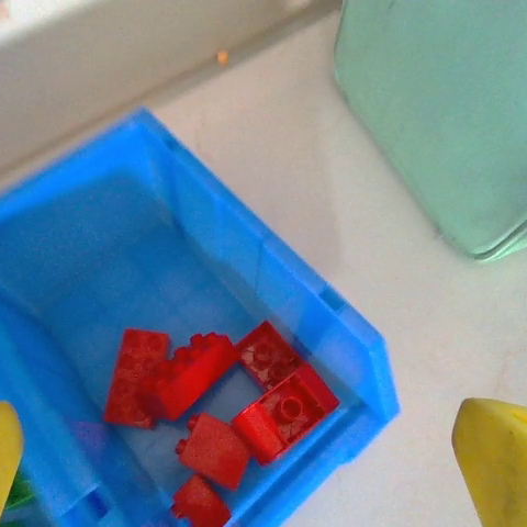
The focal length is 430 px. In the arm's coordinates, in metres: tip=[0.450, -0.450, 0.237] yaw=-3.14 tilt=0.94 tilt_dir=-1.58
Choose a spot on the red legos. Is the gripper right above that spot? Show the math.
Red legos: at (215, 449)
Where the gripper would land: (232, 468)
Gap right in the picture: about -0.011 m
Gap up in the picture: about 0.011 m
Picture right, in the arm's axes = (cos(yaw), sin(yaw)) = (cos(-3.14), sin(-3.14)) = (-1.000, -0.002)
Picture up, in the arm's axes = (-sin(yaw), cos(yaw)) = (0.002, -1.000)
Move = gap right * picture right + gap up * picture up = -0.011 * (-1.000, -0.002) + 0.011 * (0.002, -1.000) = (0.011, -0.011) m
New position = tip + move = (0.450, -0.450) + (0.011, -0.011) = (0.461, -0.461) m
Distance to move = sqrt(0.011^2 + (-0.011)^2) = 0.016 m
Lined up (within 0.02 m)? 0.016 < 0.02, so yes
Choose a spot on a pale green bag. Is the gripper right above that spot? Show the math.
Pale green bag: at (470, 111)
Where the gripper would land: (232, 468)
Gap right in the picture: about 0.160 m
Gap up in the picture: about 0.211 m
Picture right, in the arm's axes = (cos(yaw), sin(yaw)) = (cos(-3.14), sin(-3.14)) = (-1.000, -0.002)
Picture up, in the arm's axes = (-sin(yaw), cos(yaw)) = (0.002, -1.000)
Move = gap right * picture right + gap up * picture up = 0.160 * (-1.000, -0.002) + 0.211 * (0.002, -1.000) = (-0.160, -0.211) m
New position = tip + move = (0.450, -0.450) + (-0.160, -0.211) = (0.290, -0.661) m
Distance to move = sqrt((-0.160)^2 + (-0.211)^2) = 0.265 m
Lined up (within 0.02 m)? 0.265 >= 0.02, so no
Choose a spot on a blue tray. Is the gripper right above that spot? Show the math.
Blue tray: at (206, 208)
Where the gripper would land: (232, 468)
Gap right in the picture: about -0.016 m
Gap up in the picture: about 0.146 m
Picture right, in the arm's axes = (cos(yaw), sin(yaw)) = (cos(-3.14), sin(-3.14)) = (-1.000, -0.002)
Picture up, in the arm's axes = (-sin(yaw), cos(yaw)) = (0.002, -1.000)
Move = gap right * picture right + gap up * picture up = -0.016 * (-1.000, -0.002) + 0.146 * (0.002, -1.000) = (0.016, -0.146) m
New position = tip + move = (0.450, -0.450) + (0.016, -0.146) = (0.466, -0.596) m
Distance to move = sqrt(0.016^2 + (-0.146)^2) = 0.147 m
Lined up (within 0.02 m)? 0.147 >= 0.02, so no
